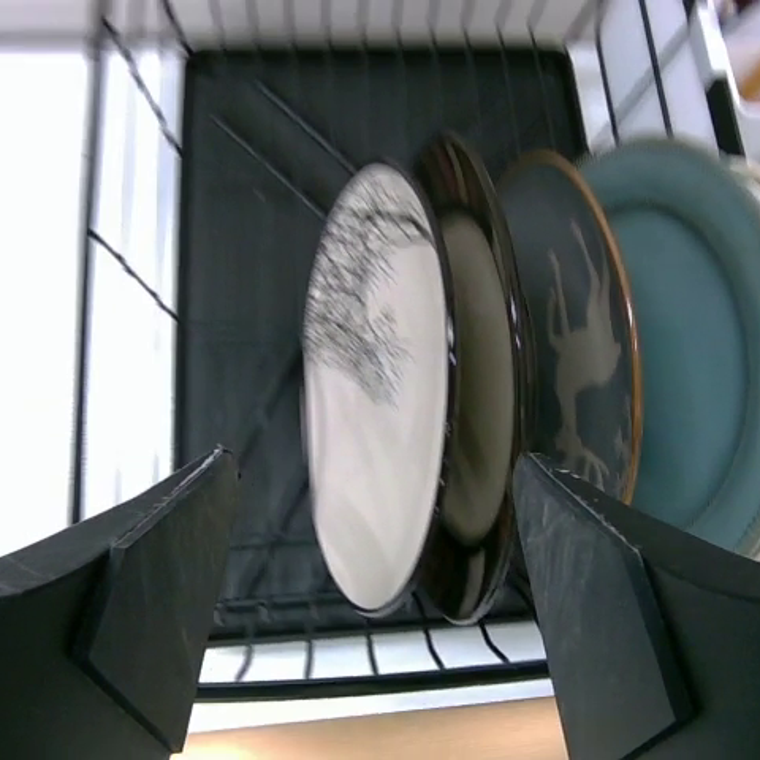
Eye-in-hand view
Q1. With the least rotation, the arm should get the dish rack seen at (619, 70) off the edge of the image. Should the camera yaw left or right?
A1. Left

Q2. Turning the photo upside down by spinning it 180 degrees, on which side would the teal plate seen at (706, 262) appear, left or right?
A2. Left

